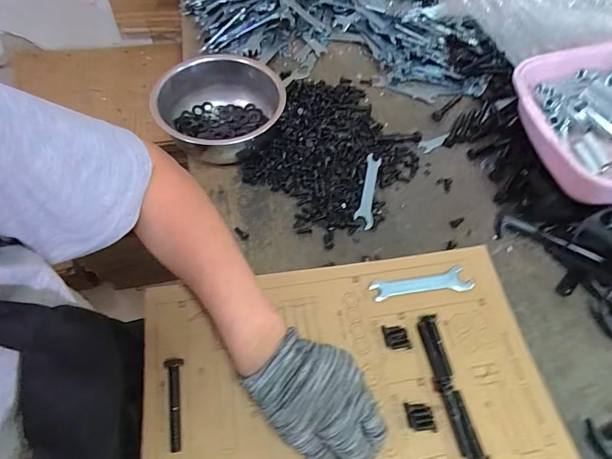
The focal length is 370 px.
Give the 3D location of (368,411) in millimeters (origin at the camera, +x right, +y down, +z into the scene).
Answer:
(49, 142, 292)

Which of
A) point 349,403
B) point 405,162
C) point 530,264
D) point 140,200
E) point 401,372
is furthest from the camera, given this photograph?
point 405,162

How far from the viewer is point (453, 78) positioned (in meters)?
0.639

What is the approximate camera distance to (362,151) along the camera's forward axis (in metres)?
0.529

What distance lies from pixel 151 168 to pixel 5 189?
0.391ft

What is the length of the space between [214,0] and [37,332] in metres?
0.639

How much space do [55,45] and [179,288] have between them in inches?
29.18

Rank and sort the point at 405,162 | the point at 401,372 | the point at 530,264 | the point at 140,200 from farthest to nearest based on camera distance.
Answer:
the point at 405,162
the point at 530,264
the point at 401,372
the point at 140,200

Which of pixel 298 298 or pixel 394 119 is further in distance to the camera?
pixel 394 119

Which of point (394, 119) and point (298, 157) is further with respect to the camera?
point (394, 119)

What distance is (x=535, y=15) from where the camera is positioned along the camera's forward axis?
50.8 cm

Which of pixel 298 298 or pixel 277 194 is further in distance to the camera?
pixel 277 194

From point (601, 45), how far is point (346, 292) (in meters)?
0.500

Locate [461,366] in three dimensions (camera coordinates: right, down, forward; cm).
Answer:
(15.6, 13.6, 37.4)

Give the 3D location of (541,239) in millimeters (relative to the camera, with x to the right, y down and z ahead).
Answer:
(306, 13, 486)

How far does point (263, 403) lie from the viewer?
29.4cm

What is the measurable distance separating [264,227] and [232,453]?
0.249 metres

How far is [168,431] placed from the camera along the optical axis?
1.070 feet

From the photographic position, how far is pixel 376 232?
480 mm

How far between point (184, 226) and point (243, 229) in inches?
5.65

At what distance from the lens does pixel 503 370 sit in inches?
14.73

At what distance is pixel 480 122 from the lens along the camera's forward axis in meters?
0.587

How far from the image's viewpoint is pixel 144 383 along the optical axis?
344mm
